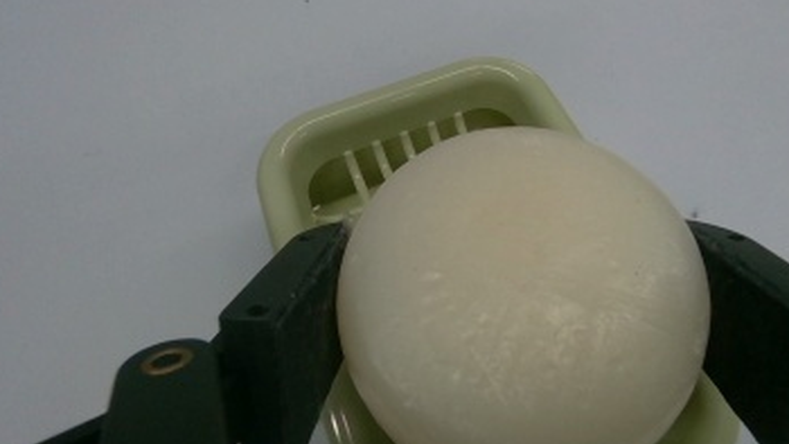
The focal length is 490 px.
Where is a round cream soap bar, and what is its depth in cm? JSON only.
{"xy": [524, 307], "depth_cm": 7.2}
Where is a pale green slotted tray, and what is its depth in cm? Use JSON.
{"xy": [341, 147], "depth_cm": 14.2}
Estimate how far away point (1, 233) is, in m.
0.16
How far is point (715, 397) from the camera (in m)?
0.10
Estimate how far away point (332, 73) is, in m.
0.18
